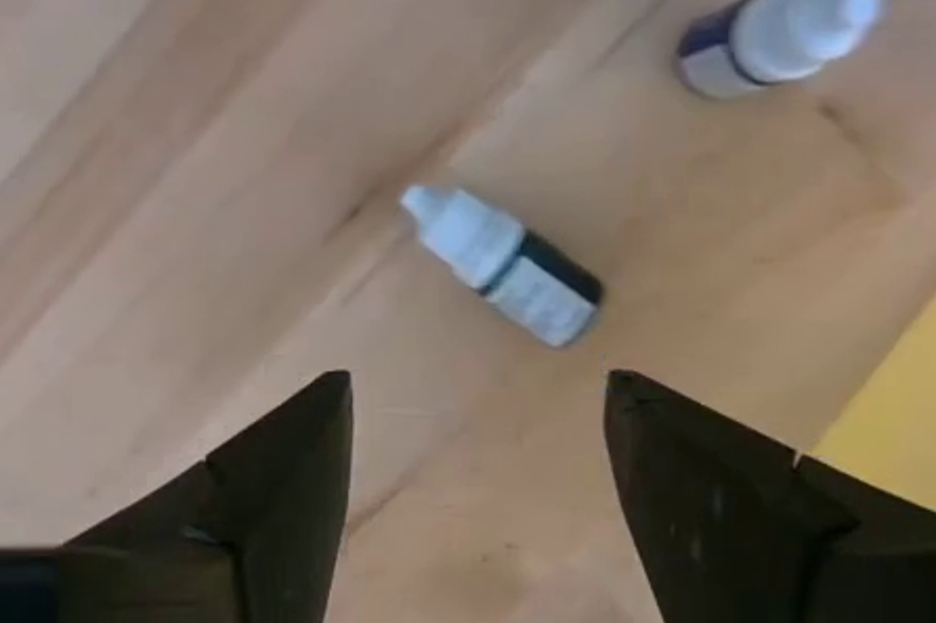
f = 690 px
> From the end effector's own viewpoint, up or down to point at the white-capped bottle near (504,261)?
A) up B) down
A
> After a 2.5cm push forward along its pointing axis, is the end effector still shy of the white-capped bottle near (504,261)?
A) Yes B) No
A
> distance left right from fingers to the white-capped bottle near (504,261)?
0.6cm right
